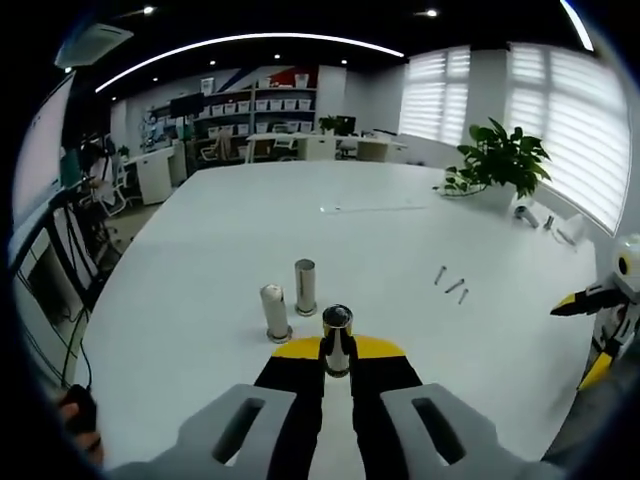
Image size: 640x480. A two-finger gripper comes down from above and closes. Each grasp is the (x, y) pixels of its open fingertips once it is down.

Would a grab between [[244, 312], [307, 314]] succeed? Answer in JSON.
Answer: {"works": true}

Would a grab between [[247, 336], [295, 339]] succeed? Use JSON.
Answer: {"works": false, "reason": "misses"}

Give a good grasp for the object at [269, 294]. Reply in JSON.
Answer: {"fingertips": [[253, 314], [296, 313]]}

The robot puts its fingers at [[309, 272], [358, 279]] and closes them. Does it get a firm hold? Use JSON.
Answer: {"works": false, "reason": "slips"}

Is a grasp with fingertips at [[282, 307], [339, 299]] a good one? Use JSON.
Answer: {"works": false, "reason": "slips"}

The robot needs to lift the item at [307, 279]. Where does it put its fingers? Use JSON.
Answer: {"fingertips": [[282, 297], [324, 276]]}

